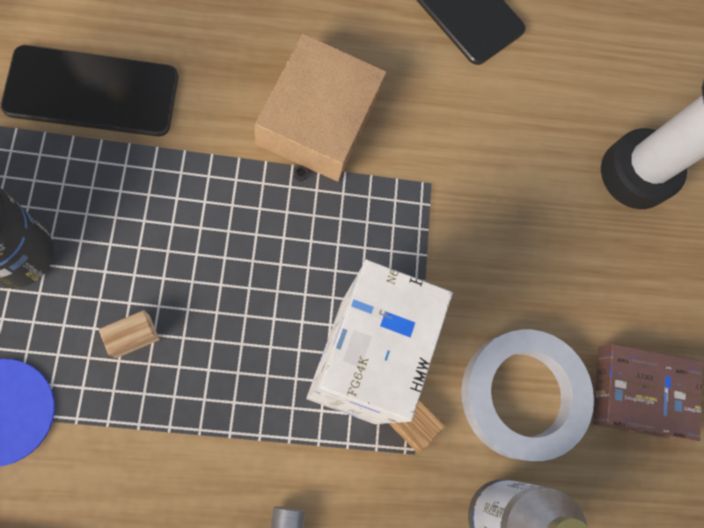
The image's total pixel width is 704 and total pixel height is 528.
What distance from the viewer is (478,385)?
58.6 cm

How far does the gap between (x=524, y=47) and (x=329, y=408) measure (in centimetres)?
43.1

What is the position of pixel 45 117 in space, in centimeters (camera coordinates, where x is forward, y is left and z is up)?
(61.3, 28.5, 13.6)

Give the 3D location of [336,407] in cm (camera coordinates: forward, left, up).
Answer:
(56.1, 1.3, -12.2)

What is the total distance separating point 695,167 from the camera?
697 mm

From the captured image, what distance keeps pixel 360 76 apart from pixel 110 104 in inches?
9.36

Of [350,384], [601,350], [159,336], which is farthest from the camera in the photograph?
[601,350]

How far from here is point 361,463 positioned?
1.904 feet

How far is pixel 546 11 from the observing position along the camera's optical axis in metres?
0.722

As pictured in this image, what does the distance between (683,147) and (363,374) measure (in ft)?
1.184

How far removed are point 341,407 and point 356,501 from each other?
9.4 cm

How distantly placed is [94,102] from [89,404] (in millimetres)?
279

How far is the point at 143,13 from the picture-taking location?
66.1 cm

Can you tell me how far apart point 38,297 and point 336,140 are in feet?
0.977

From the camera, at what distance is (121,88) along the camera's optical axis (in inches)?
24.79

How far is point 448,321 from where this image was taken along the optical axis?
62.2 cm

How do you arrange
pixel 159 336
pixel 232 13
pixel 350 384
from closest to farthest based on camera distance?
pixel 350 384
pixel 159 336
pixel 232 13

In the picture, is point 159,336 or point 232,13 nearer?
point 159,336

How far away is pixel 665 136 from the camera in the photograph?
594 millimetres

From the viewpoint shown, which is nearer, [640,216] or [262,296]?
[262,296]

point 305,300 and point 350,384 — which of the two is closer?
point 350,384

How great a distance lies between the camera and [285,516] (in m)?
0.537

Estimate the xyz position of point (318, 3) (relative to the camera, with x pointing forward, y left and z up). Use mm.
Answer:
(689, 35, 271)
